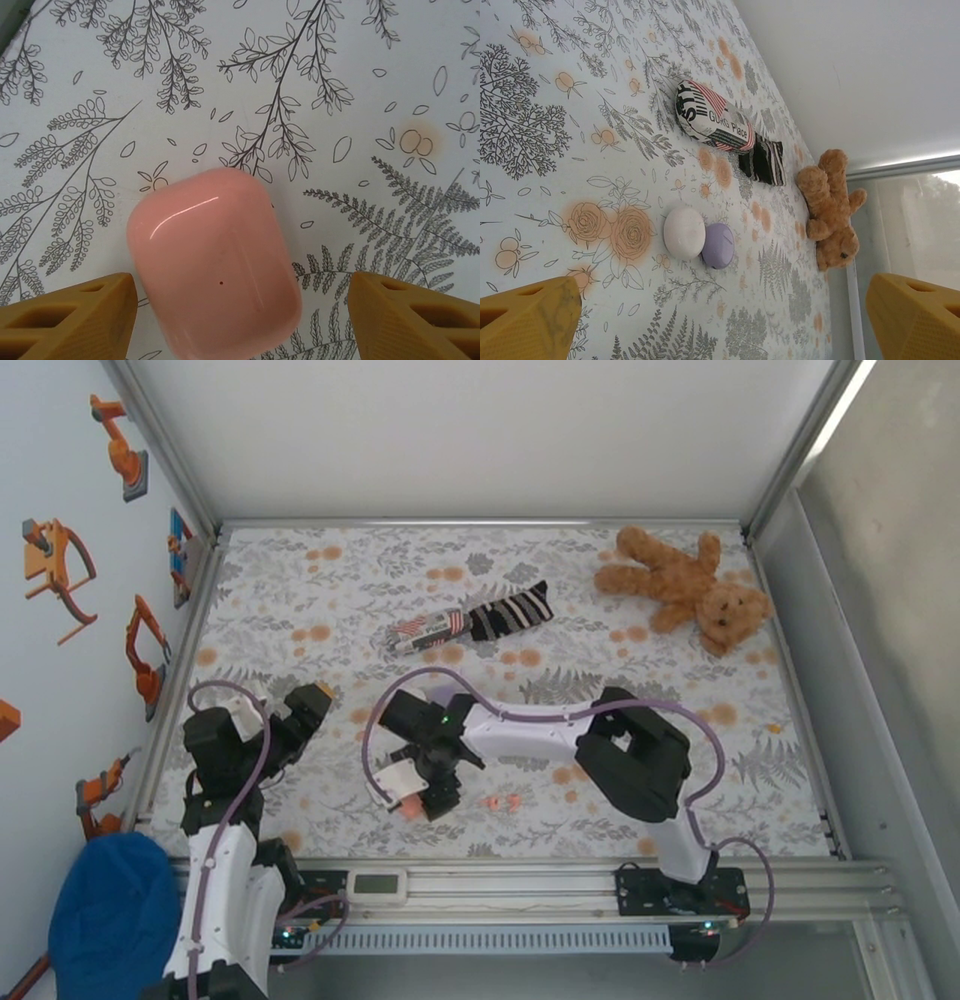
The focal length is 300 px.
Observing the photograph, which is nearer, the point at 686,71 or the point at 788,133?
the point at 686,71

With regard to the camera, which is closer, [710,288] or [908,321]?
[908,321]

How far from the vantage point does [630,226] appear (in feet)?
0.771

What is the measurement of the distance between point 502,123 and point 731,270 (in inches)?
11.04

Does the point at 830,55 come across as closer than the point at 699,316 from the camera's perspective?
No

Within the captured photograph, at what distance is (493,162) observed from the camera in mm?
158

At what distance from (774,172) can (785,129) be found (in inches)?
7.99

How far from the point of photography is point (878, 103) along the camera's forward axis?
750mm

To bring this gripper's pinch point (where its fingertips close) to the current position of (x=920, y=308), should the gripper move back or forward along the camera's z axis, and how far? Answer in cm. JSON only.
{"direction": "back", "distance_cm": 2.4}

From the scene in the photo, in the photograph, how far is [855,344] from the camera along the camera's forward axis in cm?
82.2

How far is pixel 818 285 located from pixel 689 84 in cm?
61.0

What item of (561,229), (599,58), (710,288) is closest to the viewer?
(561,229)

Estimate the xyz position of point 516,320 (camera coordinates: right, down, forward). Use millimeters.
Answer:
(-46, 32, 67)

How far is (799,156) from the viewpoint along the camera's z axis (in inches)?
29.14

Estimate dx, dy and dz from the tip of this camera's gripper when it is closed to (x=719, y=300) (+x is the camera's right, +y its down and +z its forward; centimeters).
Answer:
(0.1, 10.0, 23.6)

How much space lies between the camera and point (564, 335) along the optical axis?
86 mm

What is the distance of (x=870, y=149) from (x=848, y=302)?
46.9cm

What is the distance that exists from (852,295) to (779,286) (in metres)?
0.523

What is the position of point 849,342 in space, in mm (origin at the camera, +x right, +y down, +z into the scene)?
(378, 462, 833)

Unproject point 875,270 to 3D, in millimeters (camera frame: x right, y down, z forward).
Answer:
(483, 275, 891)

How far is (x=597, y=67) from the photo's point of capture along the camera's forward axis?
0.229 metres

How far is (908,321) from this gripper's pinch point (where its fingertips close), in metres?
0.050

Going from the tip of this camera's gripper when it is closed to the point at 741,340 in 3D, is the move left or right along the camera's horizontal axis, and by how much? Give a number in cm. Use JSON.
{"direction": "right", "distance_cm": 2.9}

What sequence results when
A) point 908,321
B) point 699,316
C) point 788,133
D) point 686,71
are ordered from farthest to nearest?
point 788,133, point 686,71, point 699,316, point 908,321

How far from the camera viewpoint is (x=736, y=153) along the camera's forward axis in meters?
0.423

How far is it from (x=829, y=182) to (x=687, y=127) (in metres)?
0.514

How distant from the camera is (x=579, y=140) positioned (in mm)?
206
